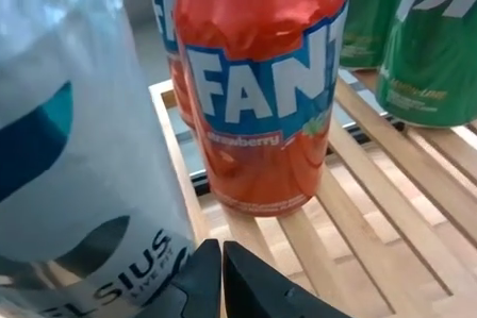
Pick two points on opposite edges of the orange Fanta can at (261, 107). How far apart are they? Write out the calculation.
Actual size ≈ 5.8 cm
Edge pixels: (193, 107), (330, 107)
Apparent size = 330 − 193 = 137 px
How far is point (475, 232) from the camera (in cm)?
16.6
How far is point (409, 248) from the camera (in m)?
0.170
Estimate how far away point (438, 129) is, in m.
0.209
